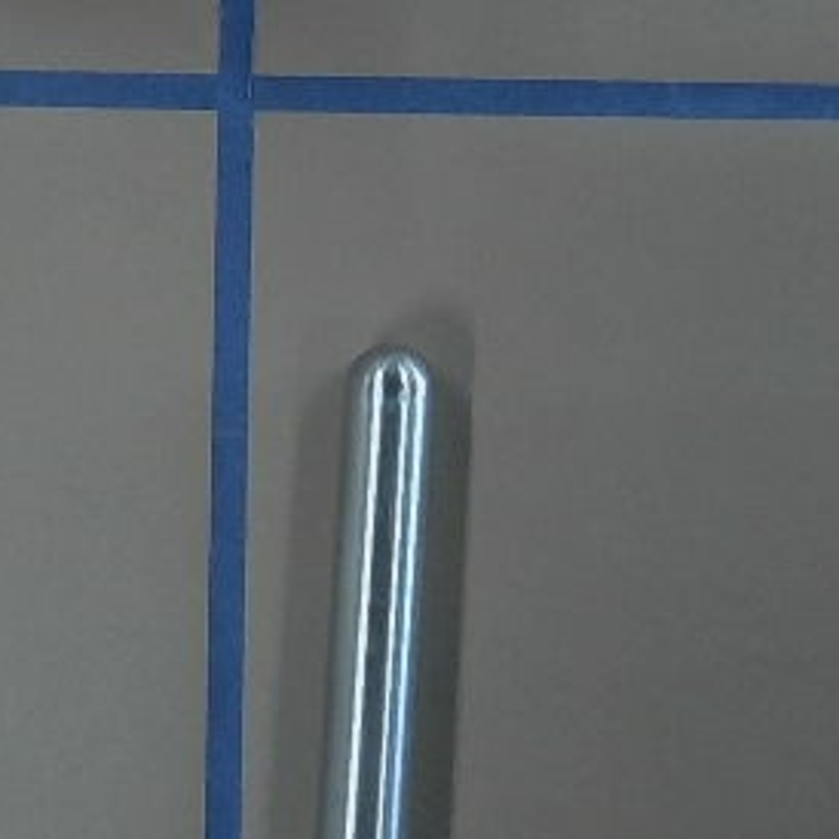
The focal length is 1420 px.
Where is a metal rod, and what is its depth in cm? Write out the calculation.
Position in the image: (384, 497)
Edge pixels: (332, 675), (415, 680)
Apparent span = √((415 - 332)² + (680 - 675)²) = 83 px
Actual span ≈ 2.2 cm
Distance = focal length × actual span / apparent span = 1420 × 2.2 / 83 = 37.6 cm
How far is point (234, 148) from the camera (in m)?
0.384
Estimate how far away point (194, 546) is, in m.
0.387
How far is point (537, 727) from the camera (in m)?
0.387
